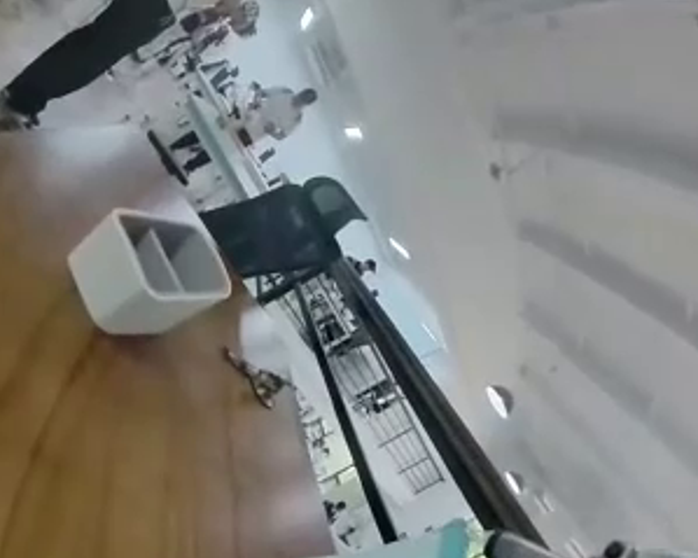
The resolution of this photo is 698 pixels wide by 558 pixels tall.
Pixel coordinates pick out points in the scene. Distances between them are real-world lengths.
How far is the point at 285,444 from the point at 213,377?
0.557 ft

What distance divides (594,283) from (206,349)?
4399mm

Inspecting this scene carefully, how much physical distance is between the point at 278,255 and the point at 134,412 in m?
1.00

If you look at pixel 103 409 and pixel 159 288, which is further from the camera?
pixel 159 288

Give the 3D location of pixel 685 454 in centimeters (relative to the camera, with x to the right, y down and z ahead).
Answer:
(379.6, 170.3, 251.7)

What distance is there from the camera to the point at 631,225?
2880 millimetres

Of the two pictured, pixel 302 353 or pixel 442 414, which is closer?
pixel 442 414

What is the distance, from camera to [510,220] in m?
4.78

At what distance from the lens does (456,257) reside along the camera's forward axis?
4788 millimetres

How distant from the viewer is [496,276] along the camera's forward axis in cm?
512.0

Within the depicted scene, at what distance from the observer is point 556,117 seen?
3.24 metres

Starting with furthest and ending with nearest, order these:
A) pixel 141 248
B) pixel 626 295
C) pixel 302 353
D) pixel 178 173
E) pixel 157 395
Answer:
pixel 302 353 → pixel 626 295 → pixel 178 173 → pixel 141 248 → pixel 157 395

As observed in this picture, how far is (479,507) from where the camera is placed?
48.0cm

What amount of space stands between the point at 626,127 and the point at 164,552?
3.66m

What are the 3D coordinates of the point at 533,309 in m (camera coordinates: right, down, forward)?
(2.803, 0.346, 4.977)

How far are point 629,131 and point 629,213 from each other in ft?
2.67

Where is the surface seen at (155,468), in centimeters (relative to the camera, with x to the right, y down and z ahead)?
(-15.4, 13.2, 23.1)

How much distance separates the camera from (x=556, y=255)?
4.18 meters

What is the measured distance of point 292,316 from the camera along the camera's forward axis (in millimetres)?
5073

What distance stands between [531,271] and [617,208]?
6.317ft

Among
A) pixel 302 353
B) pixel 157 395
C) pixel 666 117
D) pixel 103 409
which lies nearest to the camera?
pixel 103 409

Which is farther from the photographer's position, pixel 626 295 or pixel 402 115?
pixel 402 115

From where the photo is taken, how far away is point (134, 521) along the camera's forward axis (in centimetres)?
17.7
